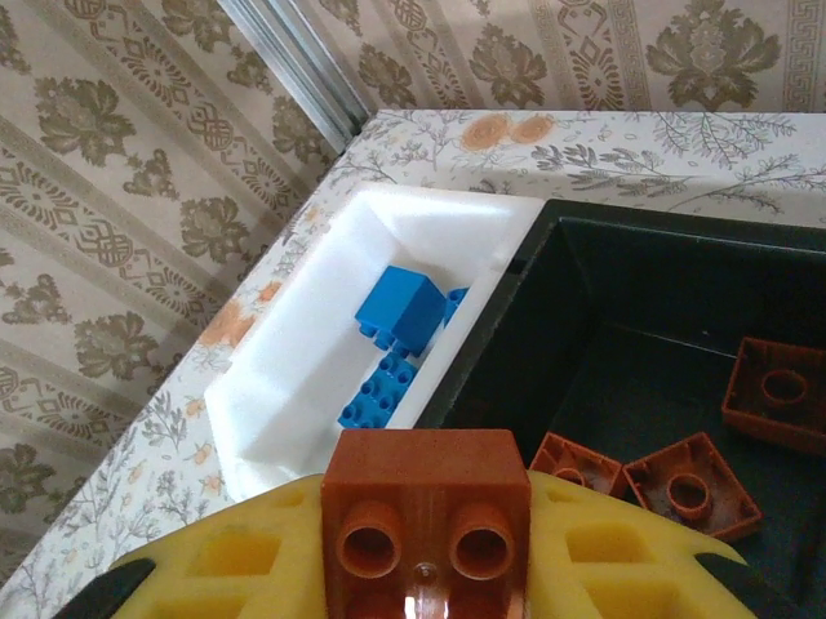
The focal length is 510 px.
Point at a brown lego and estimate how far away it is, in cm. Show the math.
Pixel: (426, 508)
Edges: (323, 524), (528, 524)
Span in pixels = 528 - 323 = 205 px
True span: about 3.1 cm
Distance = focal length * true span / span in pixels = 510 * 3.1 / 205 = 7.7 cm
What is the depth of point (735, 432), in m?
0.19
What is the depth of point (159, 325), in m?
0.48
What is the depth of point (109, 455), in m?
0.40
